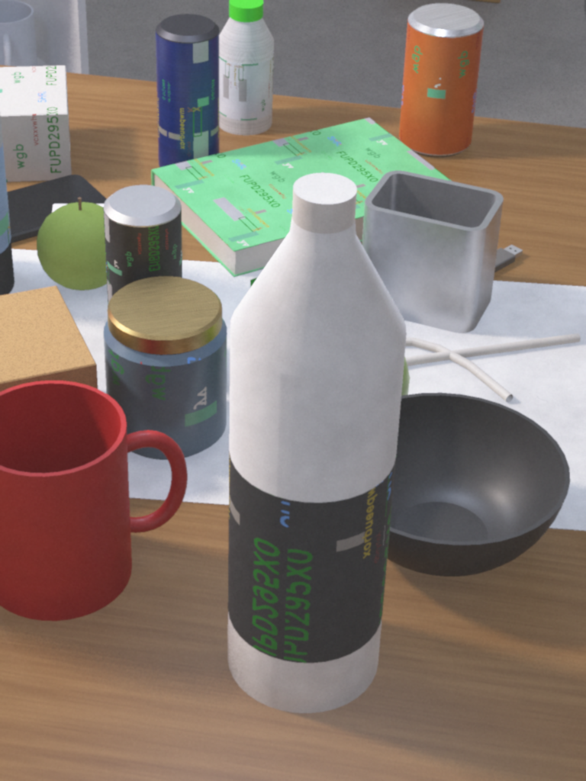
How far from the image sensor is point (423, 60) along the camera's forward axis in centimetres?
138.8

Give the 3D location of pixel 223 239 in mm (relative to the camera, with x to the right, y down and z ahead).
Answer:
(-55, -119, 1266)

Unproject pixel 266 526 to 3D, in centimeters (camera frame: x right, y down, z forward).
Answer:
(-1.4, 7.0, 82.8)

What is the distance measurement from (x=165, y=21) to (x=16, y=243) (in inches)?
8.87

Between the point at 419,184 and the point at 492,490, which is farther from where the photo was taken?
the point at 419,184

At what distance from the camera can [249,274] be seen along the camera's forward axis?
1272mm

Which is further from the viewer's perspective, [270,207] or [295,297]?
[270,207]

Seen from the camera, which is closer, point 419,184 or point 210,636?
point 210,636

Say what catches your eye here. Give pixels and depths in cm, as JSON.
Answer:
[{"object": "bowl", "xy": [471, 484], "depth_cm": 105.1}, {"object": "mug", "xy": [74, 509], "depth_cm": 90.8}]

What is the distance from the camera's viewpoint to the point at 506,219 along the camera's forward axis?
135.6 centimetres

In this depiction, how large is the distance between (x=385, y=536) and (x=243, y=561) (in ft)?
0.253

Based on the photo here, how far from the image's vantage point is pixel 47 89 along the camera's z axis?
1.385m

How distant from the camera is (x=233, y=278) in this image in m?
1.267

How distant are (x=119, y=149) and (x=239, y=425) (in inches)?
26.83

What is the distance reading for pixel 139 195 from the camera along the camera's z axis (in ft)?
3.602

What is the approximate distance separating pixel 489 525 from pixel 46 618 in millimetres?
287

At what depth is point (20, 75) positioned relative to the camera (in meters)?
1.406

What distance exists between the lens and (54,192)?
1.352 metres
